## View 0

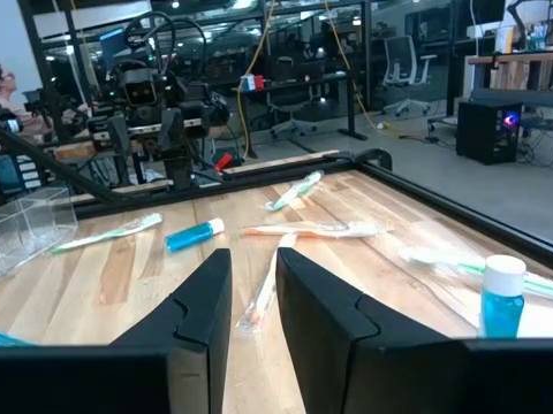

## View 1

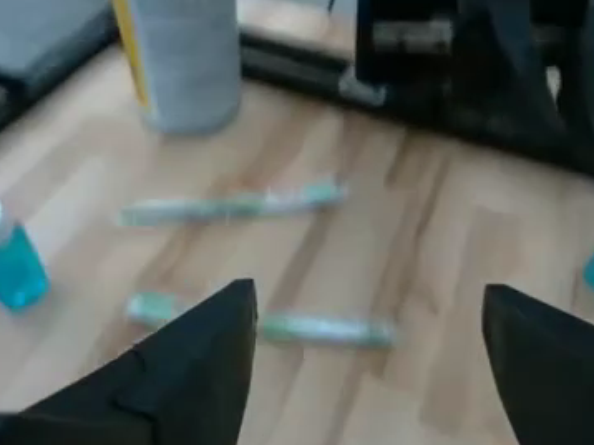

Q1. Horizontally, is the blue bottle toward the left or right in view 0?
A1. right

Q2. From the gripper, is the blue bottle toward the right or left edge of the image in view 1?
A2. left

